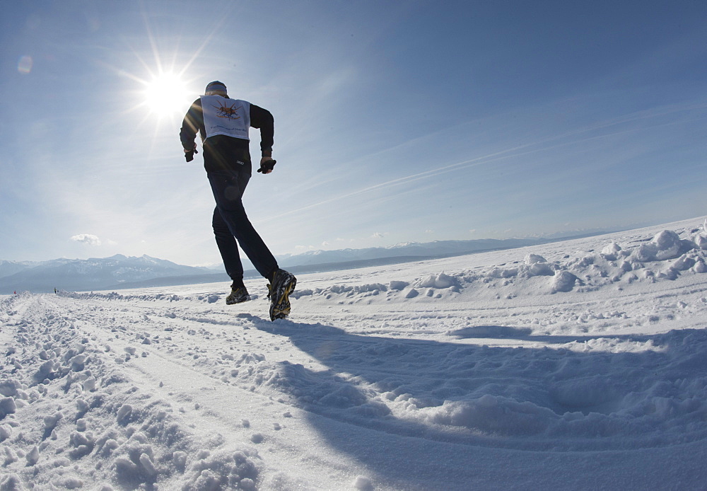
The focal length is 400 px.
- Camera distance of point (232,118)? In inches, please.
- roughly 108.2 in
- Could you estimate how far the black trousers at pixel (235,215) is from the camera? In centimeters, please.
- roughly 265.7 cm
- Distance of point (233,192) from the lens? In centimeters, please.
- roughly 267.6 cm
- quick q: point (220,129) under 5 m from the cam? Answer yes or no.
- yes
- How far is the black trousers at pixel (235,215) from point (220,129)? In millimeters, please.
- roughly 594 mm
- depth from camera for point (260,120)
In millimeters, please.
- roughly 2902 mm
